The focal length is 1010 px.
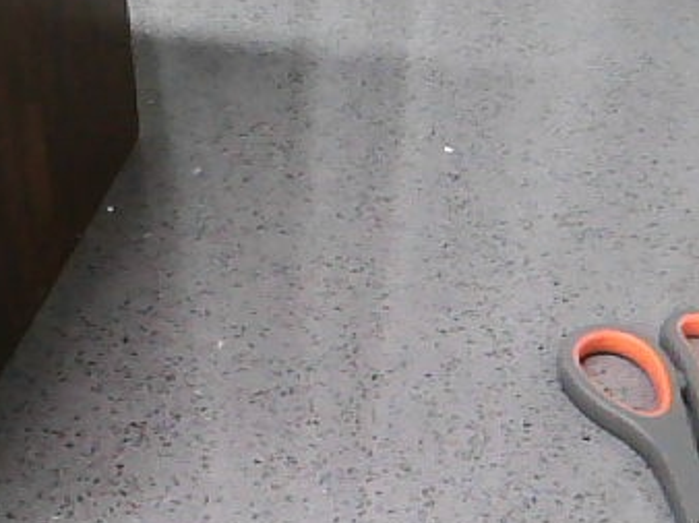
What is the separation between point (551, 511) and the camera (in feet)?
1.054

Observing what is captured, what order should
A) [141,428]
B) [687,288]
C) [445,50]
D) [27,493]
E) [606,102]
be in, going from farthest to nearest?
[445,50] → [606,102] → [687,288] → [141,428] → [27,493]

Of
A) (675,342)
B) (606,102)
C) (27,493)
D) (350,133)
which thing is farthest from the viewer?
(606,102)

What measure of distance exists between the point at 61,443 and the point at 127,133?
0.173 meters

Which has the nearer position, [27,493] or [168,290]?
[27,493]

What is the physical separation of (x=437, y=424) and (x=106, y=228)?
166mm

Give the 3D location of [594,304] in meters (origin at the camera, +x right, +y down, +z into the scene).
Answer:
(0.097, 0.017, 0.400)

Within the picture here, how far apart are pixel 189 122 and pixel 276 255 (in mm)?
108

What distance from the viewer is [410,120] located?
501mm

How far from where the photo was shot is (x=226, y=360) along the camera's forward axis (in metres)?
0.366

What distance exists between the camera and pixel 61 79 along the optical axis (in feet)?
1.210

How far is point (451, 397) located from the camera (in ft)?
1.172

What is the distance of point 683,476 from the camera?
324mm

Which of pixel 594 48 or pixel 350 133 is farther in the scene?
pixel 594 48

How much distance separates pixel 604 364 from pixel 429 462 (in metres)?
0.084

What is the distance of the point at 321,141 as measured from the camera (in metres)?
0.483

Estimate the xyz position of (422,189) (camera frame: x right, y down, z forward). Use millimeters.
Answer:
(33, -32, 457)

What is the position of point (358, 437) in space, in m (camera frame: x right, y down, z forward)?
(0.003, 0.060, 0.341)

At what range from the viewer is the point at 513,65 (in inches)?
21.59

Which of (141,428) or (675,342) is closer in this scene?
(141,428)

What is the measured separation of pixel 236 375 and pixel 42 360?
6.9 cm

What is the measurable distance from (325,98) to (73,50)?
0.163 m

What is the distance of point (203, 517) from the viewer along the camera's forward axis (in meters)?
0.312
